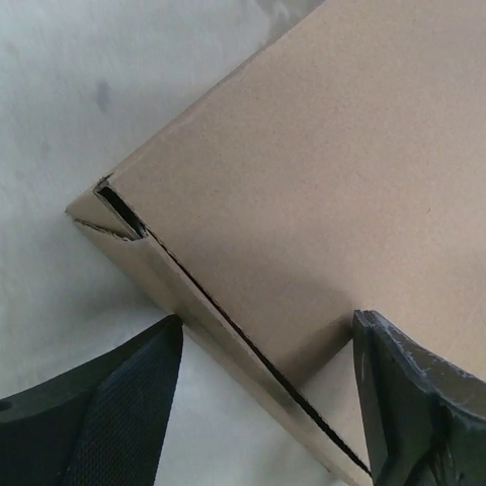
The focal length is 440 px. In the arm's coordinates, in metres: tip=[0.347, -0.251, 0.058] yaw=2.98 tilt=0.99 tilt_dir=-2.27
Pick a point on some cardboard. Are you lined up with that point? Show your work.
Cardboard: at (371, 179)
Where the gripper would land, going straight down: (272, 318)
Error right in the picture ≈ 0.035 m
Error up in the picture ≈ 0.048 m
Picture right, in the arm's axes = (cos(yaw), sin(yaw)) = (cos(2.98), sin(2.98)) = (-0.987, 0.161)
Picture up, in the arm's axes = (-sin(yaw), cos(yaw)) = (-0.161, -0.987)
Move = error right × picture right + error up × picture up = 0.035 × (-0.987, 0.161) + 0.048 × (-0.161, -0.987) = (-0.042, -0.042) m
Goal = tip + move = (0.347, -0.251) + (-0.042, -0.042) = (0.305, -0.293) m
Length of the move = √((-0.042)² + (-0.042)²) = 0.059 m
Lined up (within 0.02 m)? 0.059 ≥ 0.02, so no
